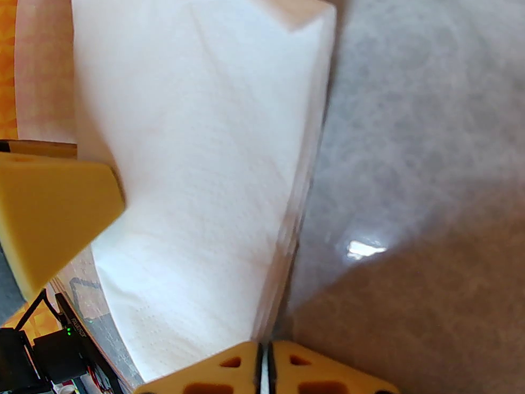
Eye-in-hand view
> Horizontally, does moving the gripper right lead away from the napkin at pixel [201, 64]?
Yep
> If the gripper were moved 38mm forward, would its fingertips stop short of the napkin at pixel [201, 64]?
Nope
